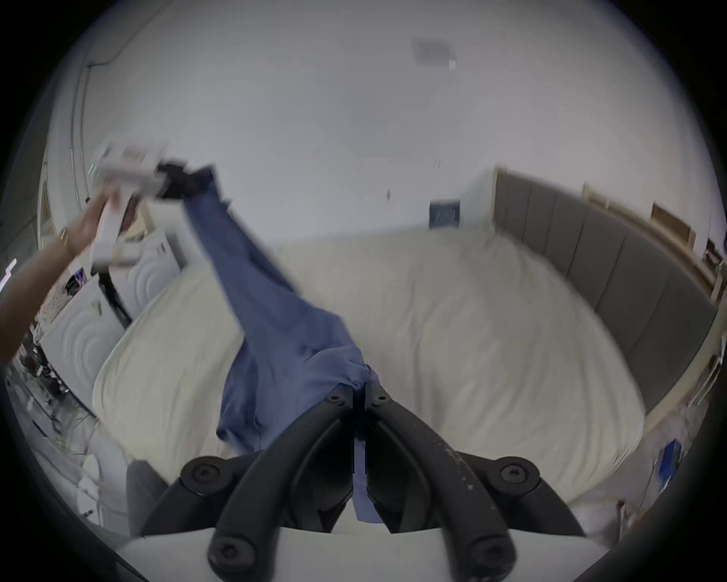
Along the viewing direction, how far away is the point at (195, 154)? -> 35.4 in
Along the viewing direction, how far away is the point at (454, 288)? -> 24.6 in
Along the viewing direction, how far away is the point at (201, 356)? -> 20.3 in
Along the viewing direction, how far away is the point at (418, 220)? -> 44.6 in
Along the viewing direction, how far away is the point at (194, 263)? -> 53.5 in
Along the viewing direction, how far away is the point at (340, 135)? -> 35.4 in
